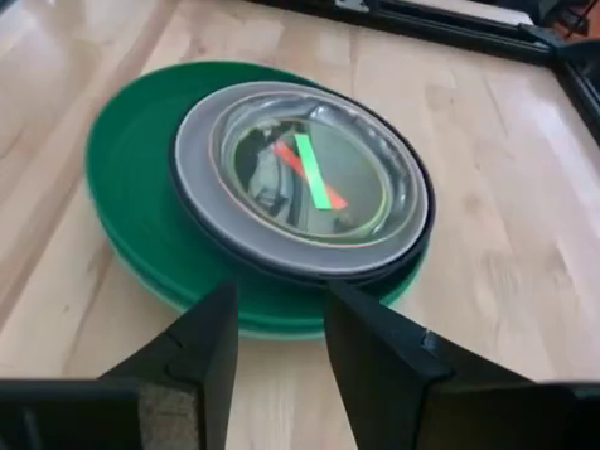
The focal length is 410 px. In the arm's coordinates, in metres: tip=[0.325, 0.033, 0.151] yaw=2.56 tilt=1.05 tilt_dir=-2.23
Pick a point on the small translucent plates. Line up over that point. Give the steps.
Small translucent plates: at (314, 167)
Where the gripper would land: (224, 434)
Error right in the image ≈ 0.060 m
Error up in the image ≈ 0.178 m
Image right, in the arm's axes = (cos(yaw), sin(yaw)) = (cos(2.56), sin(2.56)) = (-0.836, 0.549)
Image up, in the arm's axes = (-sin(yaw), cos(yaw)) = (-0.549, -0.836)
Move = error right × image right + error up × image up = 0.060 × (-0.836, 0.549) + 0.178 × (-0.549, -0.836) = (-0.148, -0.116) m
New position = tip + move = (0.325, 0.033) + (-0.148, -0.116) = (0.177, -0.083) m
Distance to move = √((-0.148)² + (-0.116)²) = 0.188 m
Lined up already (within 0.02 m)? 0.188 ≥ 0.02, so no
